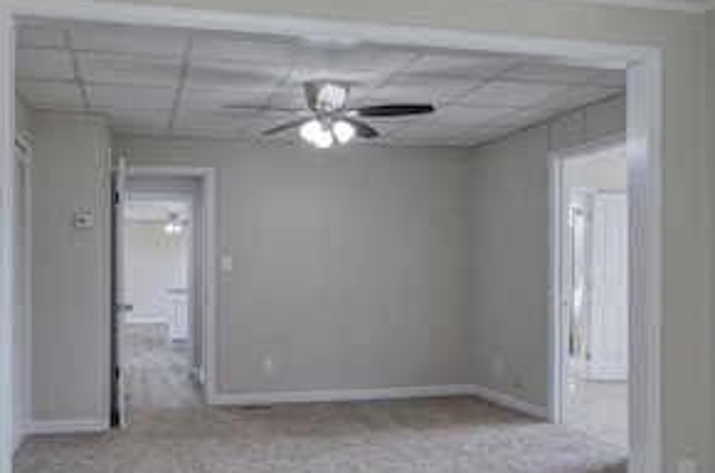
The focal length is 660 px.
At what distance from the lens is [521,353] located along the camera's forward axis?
5.98 m

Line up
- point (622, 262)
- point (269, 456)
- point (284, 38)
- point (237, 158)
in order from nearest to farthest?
point (284, 38) < point (269, 456) < point (237, 158) < point (622, 262)

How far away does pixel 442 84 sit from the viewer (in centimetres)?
456

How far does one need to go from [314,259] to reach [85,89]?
8.97ft

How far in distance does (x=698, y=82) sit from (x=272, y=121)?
306 centimetres

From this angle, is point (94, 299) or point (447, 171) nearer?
point (94, 299)

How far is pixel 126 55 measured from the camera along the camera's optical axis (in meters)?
3.57

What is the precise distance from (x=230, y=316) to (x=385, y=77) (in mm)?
2742

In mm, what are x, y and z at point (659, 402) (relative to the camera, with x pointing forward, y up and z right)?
(3305, -800, 1400)

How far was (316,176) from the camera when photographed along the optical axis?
628 cm

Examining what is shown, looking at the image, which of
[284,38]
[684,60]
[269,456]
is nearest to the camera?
[284,38]

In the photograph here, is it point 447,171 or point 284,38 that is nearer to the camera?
point 284,38

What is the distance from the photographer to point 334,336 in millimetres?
6270

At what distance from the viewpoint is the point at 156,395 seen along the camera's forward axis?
6202 millimetres

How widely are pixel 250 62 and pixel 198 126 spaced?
1853mm

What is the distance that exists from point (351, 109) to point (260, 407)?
279 centimetres

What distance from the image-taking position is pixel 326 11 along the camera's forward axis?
2882 millimetres

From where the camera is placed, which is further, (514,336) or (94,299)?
(514,336)

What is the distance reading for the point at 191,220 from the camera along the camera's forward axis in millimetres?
7588

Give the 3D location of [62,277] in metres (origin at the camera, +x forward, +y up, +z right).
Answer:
(4.78, -0.31, -2.27)

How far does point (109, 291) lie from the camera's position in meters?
4.90

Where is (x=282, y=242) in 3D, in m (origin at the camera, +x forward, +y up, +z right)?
(6.15, -0.07, -0.74)

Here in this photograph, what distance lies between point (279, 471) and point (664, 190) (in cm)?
261
